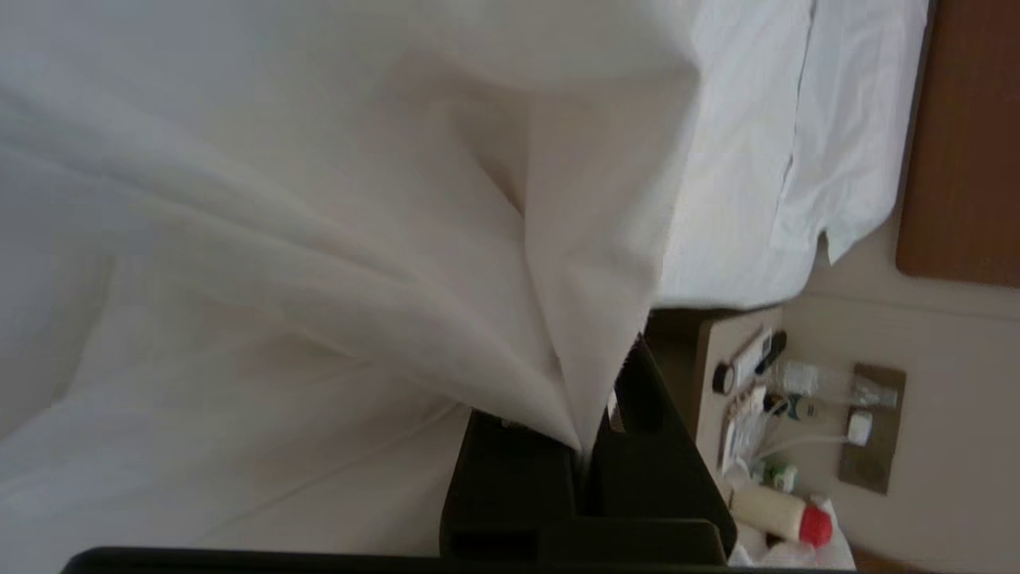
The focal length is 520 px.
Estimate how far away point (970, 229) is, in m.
0.898
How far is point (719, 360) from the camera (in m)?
0.880
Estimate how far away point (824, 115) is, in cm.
70.0
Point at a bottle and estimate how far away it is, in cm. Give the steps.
Pixel: (766, 509)
Edges: (775, 534), (788, 495)
Size in the image = √((788 − 775)² + (534 − 495)²) = 41 px
Real size ≈ 7.8 cm
Distance from the camera = focal length × real size ÷ size in the image = 520 × 7.8 ÷ 41 = 98.9 cm
